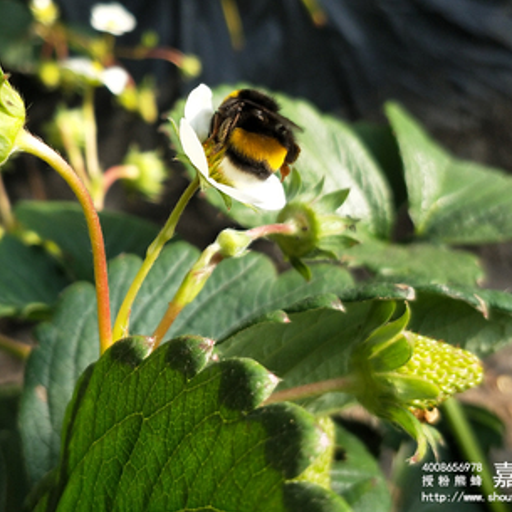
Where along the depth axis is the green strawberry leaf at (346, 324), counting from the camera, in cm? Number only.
14.8
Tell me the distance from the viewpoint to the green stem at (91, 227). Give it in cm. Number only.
13.4
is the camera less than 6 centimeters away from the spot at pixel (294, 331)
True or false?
false
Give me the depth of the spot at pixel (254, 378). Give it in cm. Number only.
11.3
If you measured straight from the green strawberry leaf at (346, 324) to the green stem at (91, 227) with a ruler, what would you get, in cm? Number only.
5.0
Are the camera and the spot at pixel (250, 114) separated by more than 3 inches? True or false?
true
